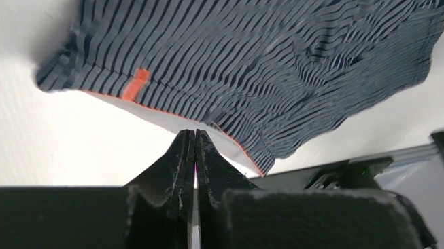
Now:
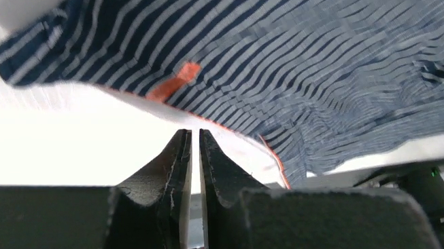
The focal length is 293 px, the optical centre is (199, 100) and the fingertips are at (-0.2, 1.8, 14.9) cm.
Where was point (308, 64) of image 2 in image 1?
[218, 61]
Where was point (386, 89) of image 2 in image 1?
[288, 73]
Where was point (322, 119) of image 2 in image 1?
[255, 103]
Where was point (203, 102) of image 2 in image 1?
[160, 97]
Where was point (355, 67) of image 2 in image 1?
[254, 59]
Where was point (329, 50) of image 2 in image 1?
[228, 50]
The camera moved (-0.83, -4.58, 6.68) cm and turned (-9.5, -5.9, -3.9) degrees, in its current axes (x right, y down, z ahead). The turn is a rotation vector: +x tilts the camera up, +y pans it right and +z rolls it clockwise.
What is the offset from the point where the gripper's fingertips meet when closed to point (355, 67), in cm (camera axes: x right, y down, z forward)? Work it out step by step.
Match in image 1: (254, 59)
Lens distortion: small
Corrected for the turn = (254, 59) rotated by (9.5, 5.9, 3.9) degrees = (293, 11)
Parallax in x = 293 - 355 = -62 px
Pixels from centre = 293 - 199 = 94 px
Depth = (focal length × move right - pixels from centre × move ahead) / parallax = (293 × (-0.83) - 94 × 6.68) / (-62) = (-243.19 - 627.92) / (-62) = -871.11 / (-62) = 14.1 cm
Right of the camera = (x - centre x) × depth / focal length = (355 - 199) × 14.1 / 293 = 7.5 cm
Down from the camera = (y - centre y) × depth / focal length = (67 - 100) × 14.1 / 293 = -1.6 cm
Offset = (right, down, depth) - fingertips = (7.5, -1.6, 14.1) - (-0.2, 1.8, 14.9) = (7.7, -3.4, -0.8) cm
Between the fingers? no
